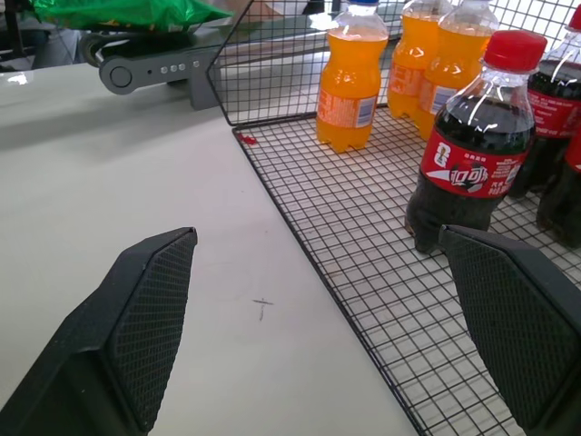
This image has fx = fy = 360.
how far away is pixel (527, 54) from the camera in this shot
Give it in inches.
7.8 inches
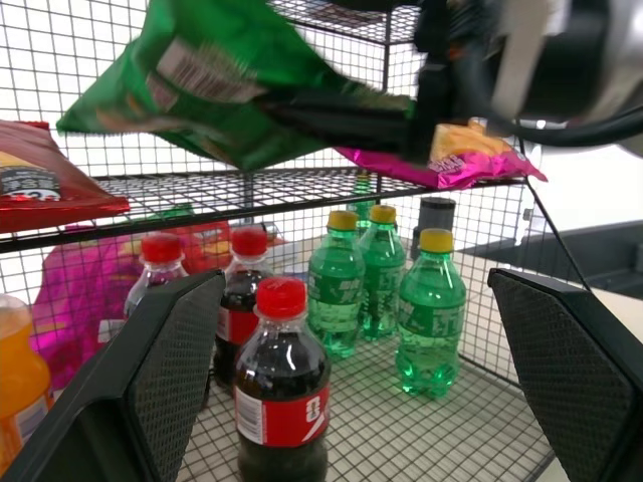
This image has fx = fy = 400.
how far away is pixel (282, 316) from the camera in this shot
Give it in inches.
9.0 inches
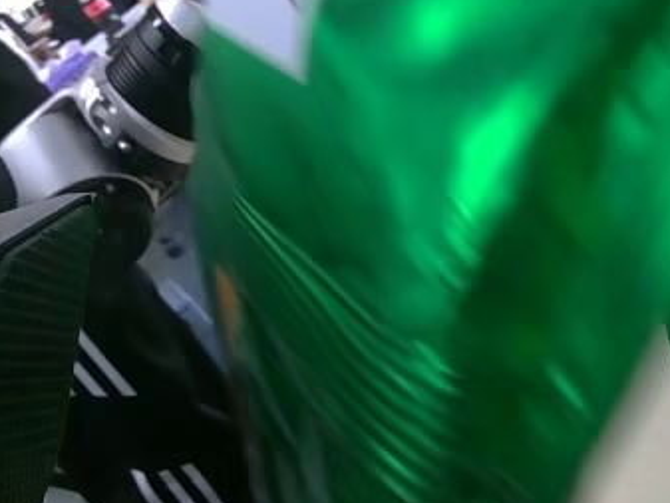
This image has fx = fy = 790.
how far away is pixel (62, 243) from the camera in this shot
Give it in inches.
3.5 inches
